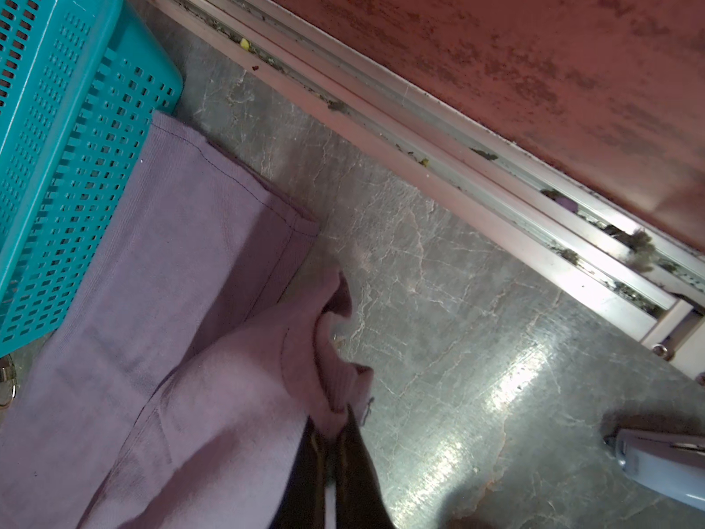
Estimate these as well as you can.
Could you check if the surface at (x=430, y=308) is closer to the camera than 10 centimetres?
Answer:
no
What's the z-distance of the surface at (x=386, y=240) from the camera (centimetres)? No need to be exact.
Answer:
about 25 centimetres
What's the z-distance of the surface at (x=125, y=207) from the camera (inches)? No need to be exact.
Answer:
about 11 inches
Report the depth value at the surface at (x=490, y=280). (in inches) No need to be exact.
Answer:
about 9 inches
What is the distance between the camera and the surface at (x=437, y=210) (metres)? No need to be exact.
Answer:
about 0.24 metres
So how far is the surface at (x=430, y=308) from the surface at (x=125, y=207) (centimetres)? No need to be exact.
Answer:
about 30 centimetres
